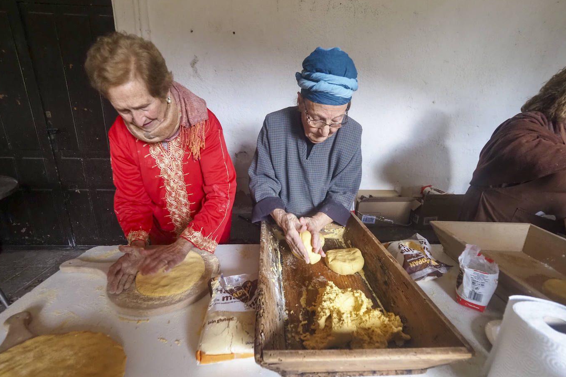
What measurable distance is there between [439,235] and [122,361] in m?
1.50

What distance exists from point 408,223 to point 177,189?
269 centimetres

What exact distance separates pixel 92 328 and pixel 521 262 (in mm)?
2031

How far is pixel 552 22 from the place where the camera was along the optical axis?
260 centimetres

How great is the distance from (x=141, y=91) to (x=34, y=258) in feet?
10.5

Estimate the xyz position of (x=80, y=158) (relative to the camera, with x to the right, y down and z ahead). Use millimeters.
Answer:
(-2247, -336, 2753)

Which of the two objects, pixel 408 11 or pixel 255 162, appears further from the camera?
pixel 408 11

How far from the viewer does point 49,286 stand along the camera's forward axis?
1078 mm

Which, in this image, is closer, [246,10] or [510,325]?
[510,325]

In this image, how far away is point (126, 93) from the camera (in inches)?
41.4

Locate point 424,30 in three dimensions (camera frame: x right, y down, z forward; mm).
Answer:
(1444, -1611, 2532)

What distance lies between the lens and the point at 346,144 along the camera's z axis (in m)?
1.58

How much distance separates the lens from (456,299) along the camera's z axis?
106cm

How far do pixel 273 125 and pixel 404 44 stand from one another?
1959 millimetres

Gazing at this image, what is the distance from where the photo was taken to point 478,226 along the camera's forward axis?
143 cm

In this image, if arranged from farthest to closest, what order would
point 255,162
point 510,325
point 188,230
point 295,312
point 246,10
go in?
point 246,10 > point 255,162 > point 188,230 > point 295,312 > point 510,325

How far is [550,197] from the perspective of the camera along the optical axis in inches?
66.6

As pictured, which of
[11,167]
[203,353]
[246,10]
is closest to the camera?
[203,353]

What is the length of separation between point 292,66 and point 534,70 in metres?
2.72

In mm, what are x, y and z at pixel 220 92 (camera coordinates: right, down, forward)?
(-652, -992, 2565)

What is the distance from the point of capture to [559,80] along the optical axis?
1.63m

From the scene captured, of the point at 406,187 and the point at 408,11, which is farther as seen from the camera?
the point at 406,187

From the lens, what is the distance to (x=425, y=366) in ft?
2.38
